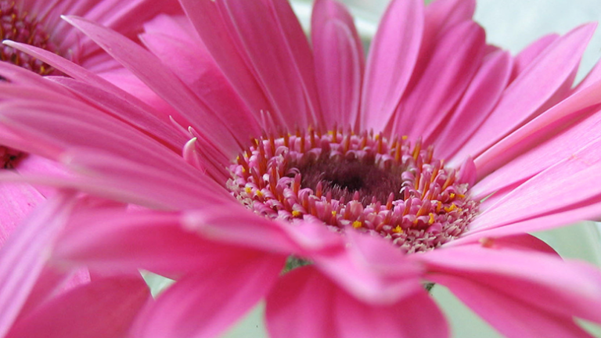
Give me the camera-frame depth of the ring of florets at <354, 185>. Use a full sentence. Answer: The ring of florets at <354, 185> has a depth from the camera of 13.4 centimeters.
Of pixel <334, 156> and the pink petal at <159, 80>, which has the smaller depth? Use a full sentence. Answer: Of pixel <334, 156> and the pink petal at <159, 80>, the shallower in depth is the pink petal at <159, 80>.
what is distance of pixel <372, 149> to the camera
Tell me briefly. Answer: The depth of pixel <372, 149> is 14.6 centimeters.
